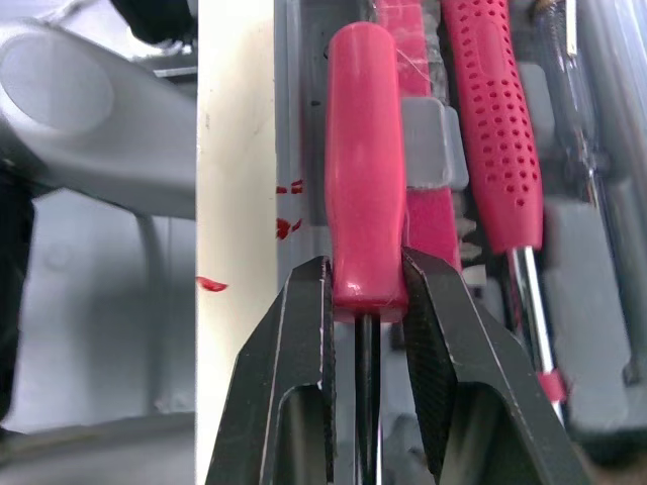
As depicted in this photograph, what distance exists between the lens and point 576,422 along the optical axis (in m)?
0.11

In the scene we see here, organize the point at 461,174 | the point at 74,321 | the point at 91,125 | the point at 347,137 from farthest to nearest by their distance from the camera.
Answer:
1. the point at 74,321
2. the point at 91,125
3. the point at 461,174
4. the point at 347,137

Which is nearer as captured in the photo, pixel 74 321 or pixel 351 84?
pixel 351 84

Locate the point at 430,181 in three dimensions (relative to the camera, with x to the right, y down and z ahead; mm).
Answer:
(32, -18, 119)

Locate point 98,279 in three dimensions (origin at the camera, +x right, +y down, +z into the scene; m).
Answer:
(-0.449, 0.077, 0.788)

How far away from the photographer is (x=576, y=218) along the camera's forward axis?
0.12 meters

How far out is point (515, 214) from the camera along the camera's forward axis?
11.8cm

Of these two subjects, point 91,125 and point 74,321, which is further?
point 74,321

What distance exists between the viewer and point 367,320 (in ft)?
0.28

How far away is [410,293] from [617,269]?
0.265 feet

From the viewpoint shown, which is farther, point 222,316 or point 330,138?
point 222,316

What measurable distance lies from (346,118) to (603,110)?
0.311 ft

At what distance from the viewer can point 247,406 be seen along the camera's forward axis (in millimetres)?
57

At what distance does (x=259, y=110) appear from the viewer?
15.0 cm

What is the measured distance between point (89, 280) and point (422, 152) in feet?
2.75

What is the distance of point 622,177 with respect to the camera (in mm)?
124

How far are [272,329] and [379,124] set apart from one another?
0.06 meters

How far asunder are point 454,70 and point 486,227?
57mm

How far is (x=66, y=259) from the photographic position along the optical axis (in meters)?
0.80

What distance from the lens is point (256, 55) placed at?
15.6 cm

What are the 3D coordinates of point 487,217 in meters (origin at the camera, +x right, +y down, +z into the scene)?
(0.050, -0.007, 0.120)

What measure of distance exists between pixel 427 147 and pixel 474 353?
78 mm

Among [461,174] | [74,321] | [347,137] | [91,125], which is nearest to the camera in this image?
[347,137]
